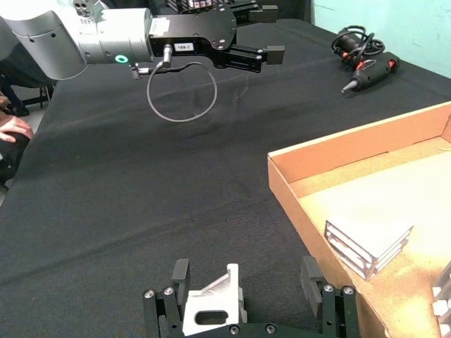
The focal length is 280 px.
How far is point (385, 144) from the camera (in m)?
0.280
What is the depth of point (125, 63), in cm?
32.4
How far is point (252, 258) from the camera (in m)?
0.217
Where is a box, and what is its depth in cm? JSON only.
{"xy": [406, 147], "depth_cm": 29.0}
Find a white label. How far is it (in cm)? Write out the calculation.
Pixel: (160, 24)
Opposite edges: (151, 26), (168, 26)
Apparent size = 168 - 151 = 17 px
True size ≈ 2.0 cm
Distance = focal length · true size / apparent size = 280 · 2.0 / 17 = 32.9 cm
